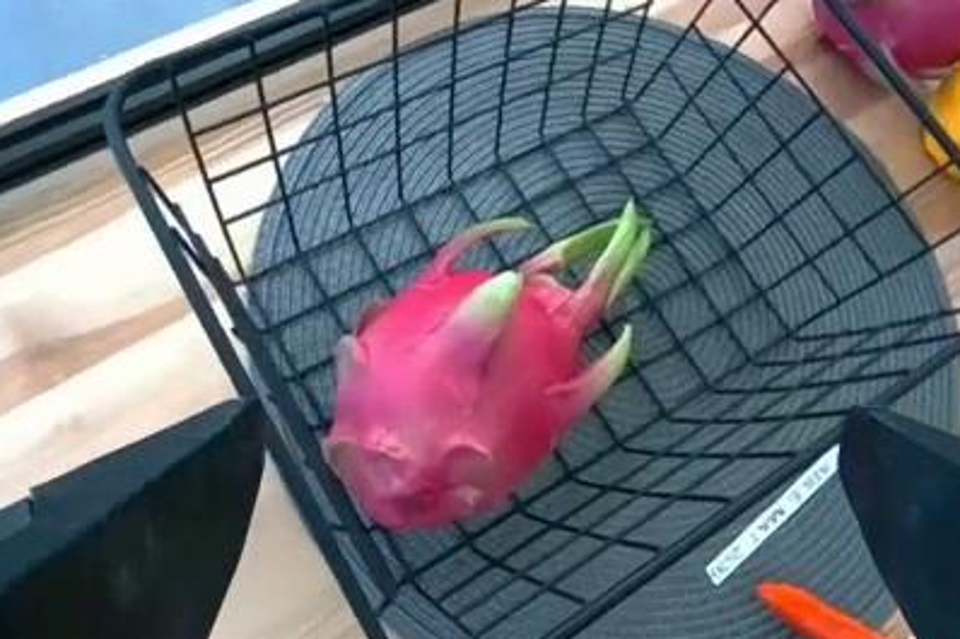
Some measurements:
<question>Report fingertip-to-dragon fruit range.</question>
<answer>168 mm.</answer>
